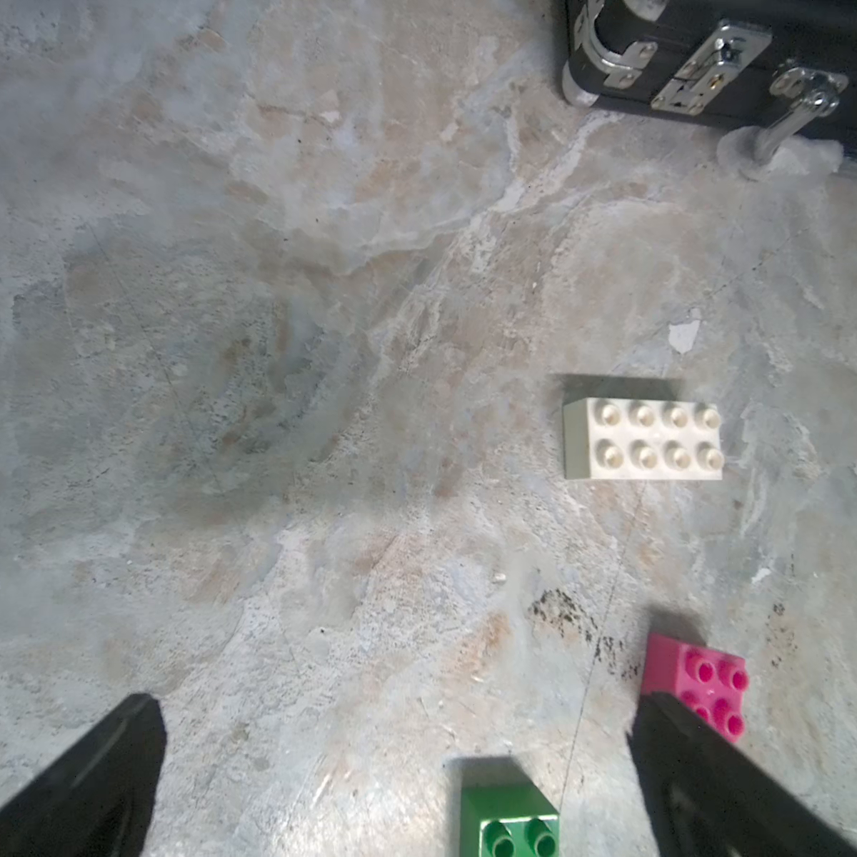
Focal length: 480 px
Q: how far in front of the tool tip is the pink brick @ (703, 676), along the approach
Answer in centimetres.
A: About 7.1 centimetres along the axis.
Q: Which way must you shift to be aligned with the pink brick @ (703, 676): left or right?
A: The pink brick @ (703, 676)? right.
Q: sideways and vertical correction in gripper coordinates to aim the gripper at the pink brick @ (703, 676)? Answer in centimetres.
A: Move the gripper 12.4 centimetres right and 8.1 centimetres down.
